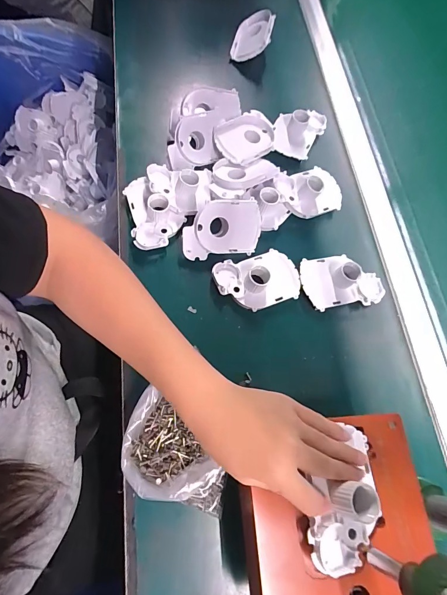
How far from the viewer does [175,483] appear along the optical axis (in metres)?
0.298

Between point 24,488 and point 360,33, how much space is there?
4.471 ft

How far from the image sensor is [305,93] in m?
0.575

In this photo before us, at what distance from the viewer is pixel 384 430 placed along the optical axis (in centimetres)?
31.1

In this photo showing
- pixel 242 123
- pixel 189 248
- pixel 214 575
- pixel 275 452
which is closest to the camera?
pixel 275 452

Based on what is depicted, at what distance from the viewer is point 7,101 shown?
72.1 centimetres

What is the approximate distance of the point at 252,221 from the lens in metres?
0.413

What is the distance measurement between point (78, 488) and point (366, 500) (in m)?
0.332

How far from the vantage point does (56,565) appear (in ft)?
1.349

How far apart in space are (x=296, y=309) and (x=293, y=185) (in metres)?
0.168

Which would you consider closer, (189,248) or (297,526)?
(297,526)

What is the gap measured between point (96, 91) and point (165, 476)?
0.749m

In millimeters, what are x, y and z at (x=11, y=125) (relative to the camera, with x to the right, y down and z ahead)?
(-506, -409, 765)

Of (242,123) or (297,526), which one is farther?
(242,123)

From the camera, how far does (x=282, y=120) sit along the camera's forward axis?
508mm

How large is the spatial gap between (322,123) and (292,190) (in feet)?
0.467

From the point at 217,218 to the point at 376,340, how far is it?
0.251 meters

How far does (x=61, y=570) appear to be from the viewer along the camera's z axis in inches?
16.33

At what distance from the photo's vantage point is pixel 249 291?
1.321 ft

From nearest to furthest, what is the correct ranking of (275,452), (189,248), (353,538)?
(275,452)
(353,538)
(189,248)

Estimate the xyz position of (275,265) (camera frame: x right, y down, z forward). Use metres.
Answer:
(0.064, -0.040, 0.417)

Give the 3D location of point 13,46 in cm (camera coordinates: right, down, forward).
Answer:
(-42.7, -51.1, 65.3)
